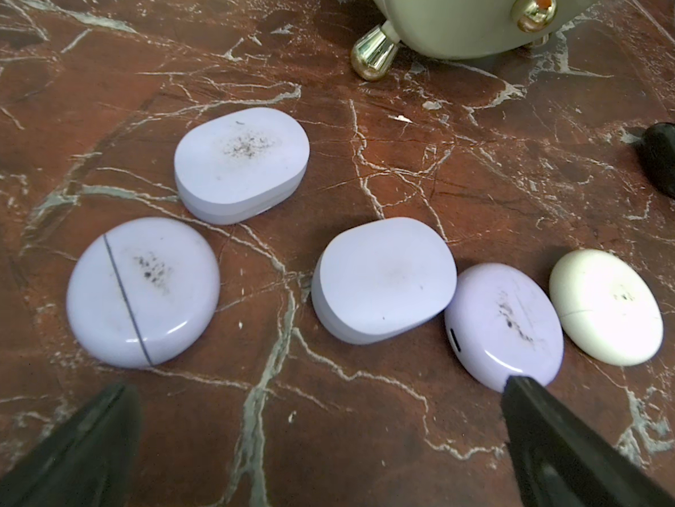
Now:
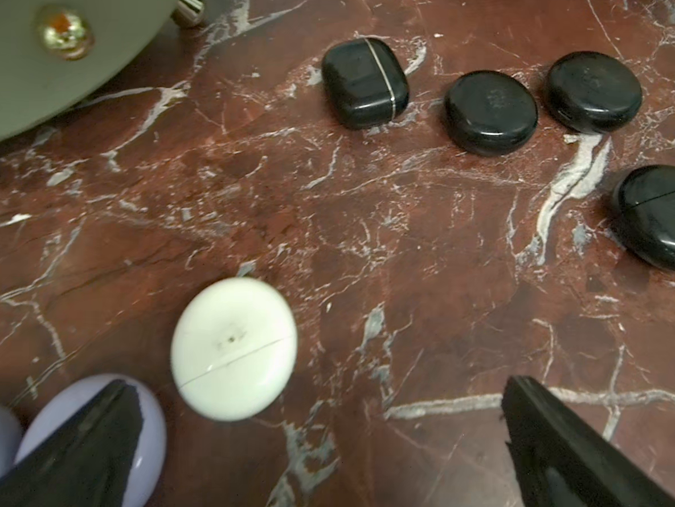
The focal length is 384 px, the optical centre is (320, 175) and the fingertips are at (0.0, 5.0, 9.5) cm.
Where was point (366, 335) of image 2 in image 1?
out of view
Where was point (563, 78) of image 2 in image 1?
out of view
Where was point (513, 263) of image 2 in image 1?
out of view
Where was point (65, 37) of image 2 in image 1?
[537, 12]
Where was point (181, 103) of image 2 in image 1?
[521, 101]
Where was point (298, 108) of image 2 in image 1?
[615, 153]
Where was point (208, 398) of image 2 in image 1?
[599, 332]
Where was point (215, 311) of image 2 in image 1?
[606, 269]
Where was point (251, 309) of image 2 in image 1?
[633, 284]
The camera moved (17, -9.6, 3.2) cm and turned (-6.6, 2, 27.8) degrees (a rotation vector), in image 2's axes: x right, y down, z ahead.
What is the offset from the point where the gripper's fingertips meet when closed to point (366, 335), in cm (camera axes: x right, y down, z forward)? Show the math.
Match in image 1: out of view, so can't triangulate
Depth: about 16.9 cm
Right of the camera: about 2.1 cm
Down from the camera: about 6.6 cm
Offset = (right, down, depth) - fingertips = (2.1, 6.6, 16.9) - (0.0, 5.0, 9.5) = (2.1, 1.6, 7.4) cm
Between the fingers? no
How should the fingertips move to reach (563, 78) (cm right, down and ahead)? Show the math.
Match in image 1: out of view, so can't triangulate
Depth: about 21.6 cm
Right of the camera: about 13.7 cm
Down from the camera: about -5.1 cm
Offset = (right, down, depth) - fingertips = (13.7, -5.1, 21.6) - (0.0, 5.0, 9.5) = (13.7, -10.1, 12.1) cm
Between the fingers? no
